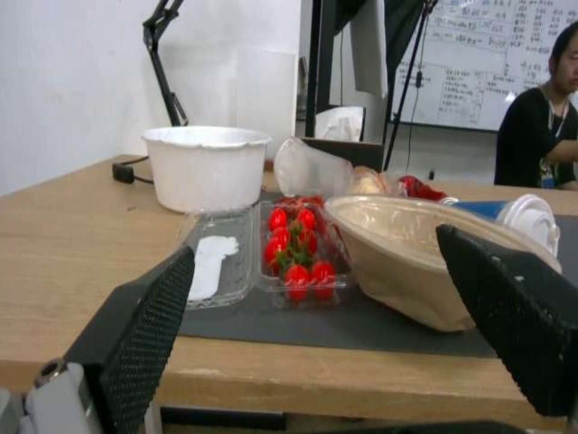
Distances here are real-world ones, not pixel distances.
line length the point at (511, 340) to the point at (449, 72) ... 109.5 inches
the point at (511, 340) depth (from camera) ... 3.1 inches
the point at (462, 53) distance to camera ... 92.4 inches
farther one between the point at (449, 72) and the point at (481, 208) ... the point at (449, 72)
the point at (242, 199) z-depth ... 19.4 inches
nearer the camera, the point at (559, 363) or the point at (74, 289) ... the point at (559, 363)
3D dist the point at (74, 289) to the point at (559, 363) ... 13.7 inches
